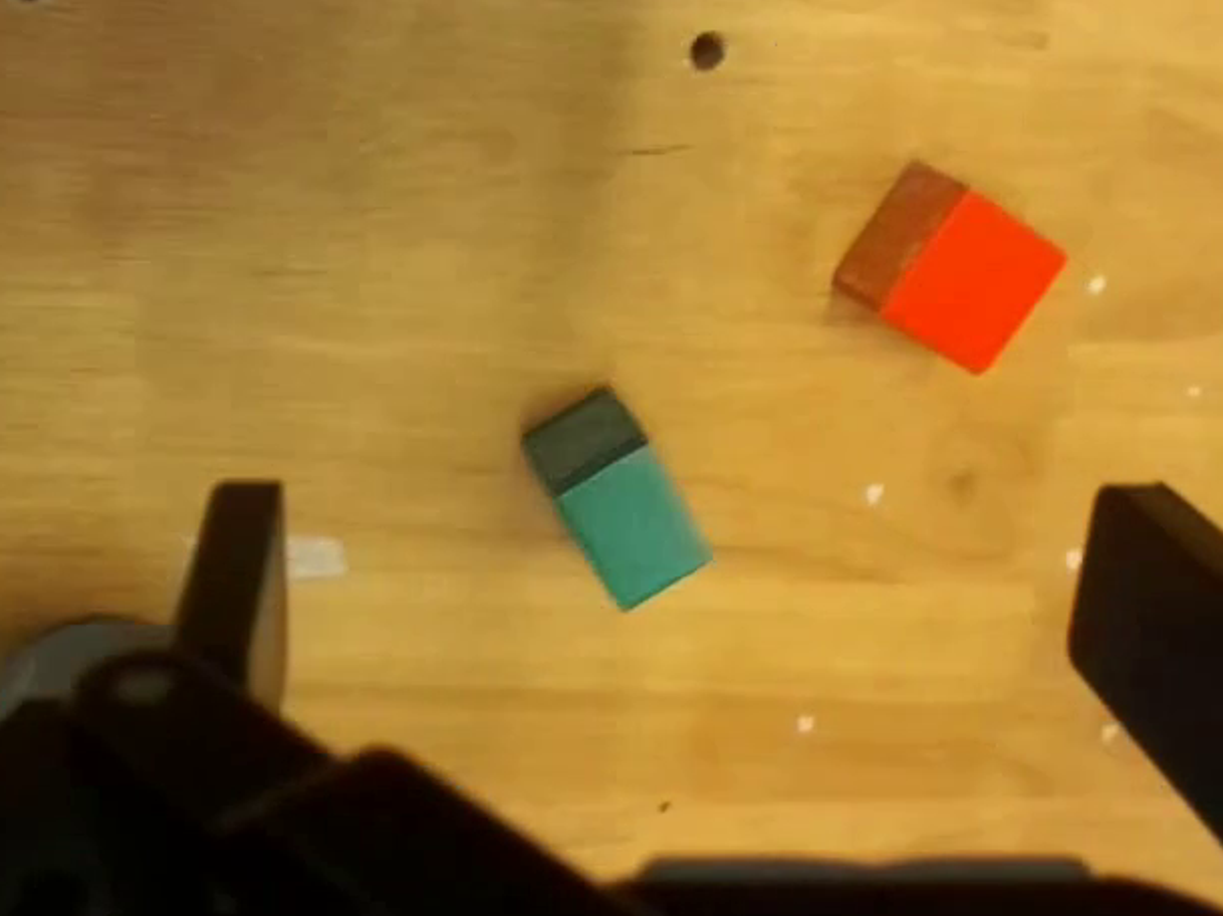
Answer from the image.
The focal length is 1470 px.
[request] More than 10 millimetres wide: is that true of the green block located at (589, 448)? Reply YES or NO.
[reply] YES.
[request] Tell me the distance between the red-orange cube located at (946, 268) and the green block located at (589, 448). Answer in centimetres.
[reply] 9.9 centimetres.
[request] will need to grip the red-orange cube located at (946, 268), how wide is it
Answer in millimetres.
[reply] 46 millimetres.
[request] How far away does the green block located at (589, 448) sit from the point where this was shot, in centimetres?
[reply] 37.3 centimetres.
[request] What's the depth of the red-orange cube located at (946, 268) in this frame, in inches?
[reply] 14.5 inches.
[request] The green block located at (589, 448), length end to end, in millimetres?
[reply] 52 millimetres.
